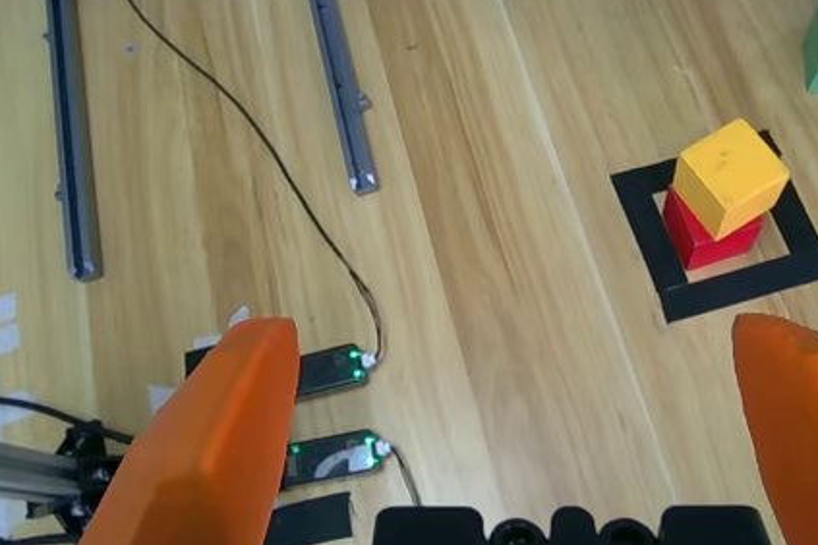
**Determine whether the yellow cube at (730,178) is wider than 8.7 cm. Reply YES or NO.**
NO.

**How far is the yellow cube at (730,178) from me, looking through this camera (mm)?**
Approx. 378 mm.

